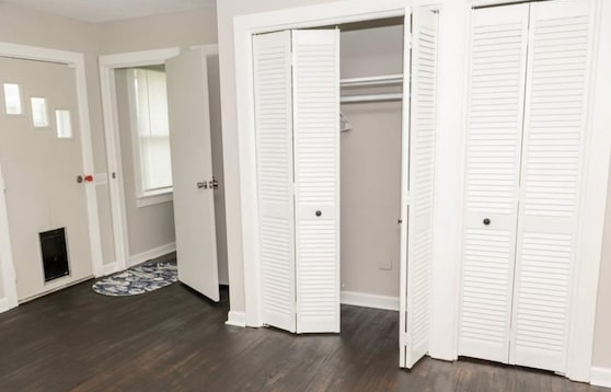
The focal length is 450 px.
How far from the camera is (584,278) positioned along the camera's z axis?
2500mm

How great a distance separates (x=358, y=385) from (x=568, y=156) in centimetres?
171

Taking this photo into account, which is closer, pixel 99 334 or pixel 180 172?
pixel 99 334

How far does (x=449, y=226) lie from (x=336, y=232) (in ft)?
2.48

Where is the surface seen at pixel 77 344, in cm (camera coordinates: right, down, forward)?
(-161, 105, 310)

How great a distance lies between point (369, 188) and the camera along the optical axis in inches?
140

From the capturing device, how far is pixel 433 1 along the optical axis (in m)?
2.59

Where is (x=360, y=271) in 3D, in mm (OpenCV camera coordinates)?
(451, 615, 3695)

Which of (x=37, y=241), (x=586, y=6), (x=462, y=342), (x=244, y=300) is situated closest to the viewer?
(x=586, y=6)

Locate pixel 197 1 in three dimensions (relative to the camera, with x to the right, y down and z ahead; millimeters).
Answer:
(-918, -1649, 3830)

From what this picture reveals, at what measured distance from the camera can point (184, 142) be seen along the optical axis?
13.0 ft

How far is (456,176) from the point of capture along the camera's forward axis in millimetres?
2684

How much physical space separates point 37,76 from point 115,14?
0.90 m

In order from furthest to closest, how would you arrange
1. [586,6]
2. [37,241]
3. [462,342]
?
[37,241], [462,342], [586,6]

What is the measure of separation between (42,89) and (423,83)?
10.9 feet

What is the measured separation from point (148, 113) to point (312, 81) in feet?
9.68

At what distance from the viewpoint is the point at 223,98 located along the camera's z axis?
10.6 ft

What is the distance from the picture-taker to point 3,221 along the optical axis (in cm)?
366

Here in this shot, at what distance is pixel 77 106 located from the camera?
4.29m

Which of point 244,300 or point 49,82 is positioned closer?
point 244,300

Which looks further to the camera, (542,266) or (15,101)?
(15,101)

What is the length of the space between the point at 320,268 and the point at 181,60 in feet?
7.06

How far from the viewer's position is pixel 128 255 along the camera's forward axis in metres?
4.85
